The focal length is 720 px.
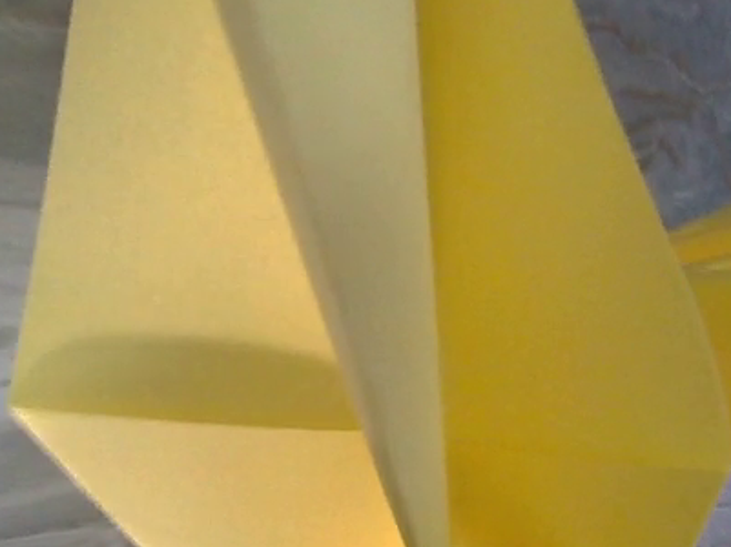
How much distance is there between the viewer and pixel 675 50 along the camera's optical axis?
136 millimetres

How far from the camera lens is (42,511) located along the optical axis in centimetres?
9.4

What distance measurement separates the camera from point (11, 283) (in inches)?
3.49

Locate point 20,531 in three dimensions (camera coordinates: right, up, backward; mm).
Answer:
(-44, -33, -93)

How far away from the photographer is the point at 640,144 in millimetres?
135

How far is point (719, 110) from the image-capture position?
0.475ft

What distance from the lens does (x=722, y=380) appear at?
3.34 inches

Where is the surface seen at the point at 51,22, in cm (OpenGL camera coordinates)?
(-3.5, 2.8, -8.7)

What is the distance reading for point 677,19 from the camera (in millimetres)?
135

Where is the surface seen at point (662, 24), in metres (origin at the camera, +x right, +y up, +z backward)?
(0.056, 0.047, -0.133)

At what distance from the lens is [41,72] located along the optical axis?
87mm

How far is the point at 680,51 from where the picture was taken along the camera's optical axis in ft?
0.448
